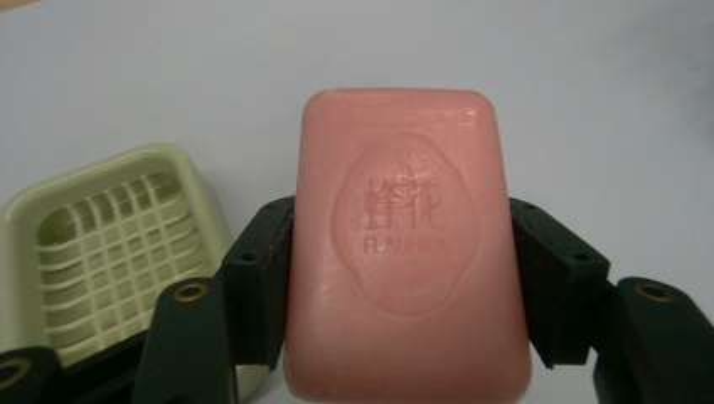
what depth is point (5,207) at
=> around 6.2 inches
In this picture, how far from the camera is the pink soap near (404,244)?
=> around 2.8 inches
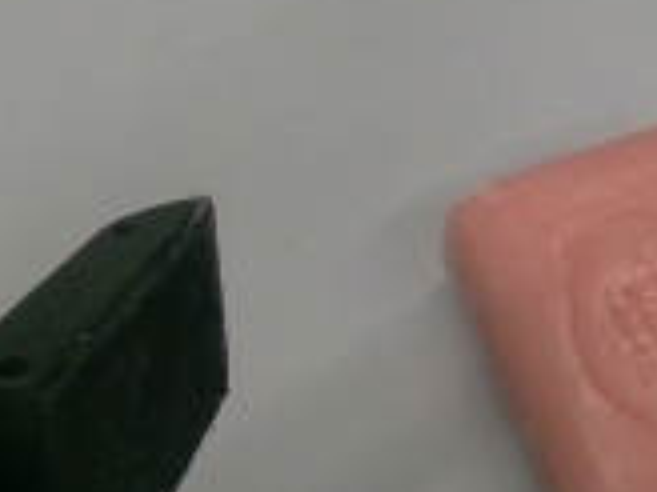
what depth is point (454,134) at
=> around 7.5 inches
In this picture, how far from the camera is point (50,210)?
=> around 7.6 inches
